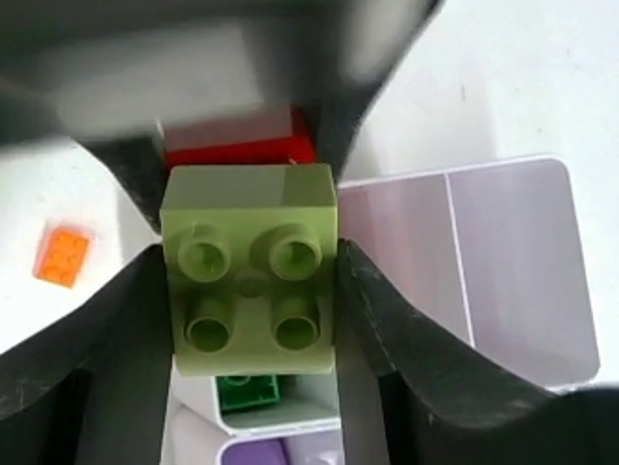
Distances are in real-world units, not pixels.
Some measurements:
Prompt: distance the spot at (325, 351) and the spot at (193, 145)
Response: 52 millimetres

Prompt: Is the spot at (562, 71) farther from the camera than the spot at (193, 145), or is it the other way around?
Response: the spot at (562, 71)

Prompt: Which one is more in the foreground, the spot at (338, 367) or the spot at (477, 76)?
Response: the spot at (338, 367)

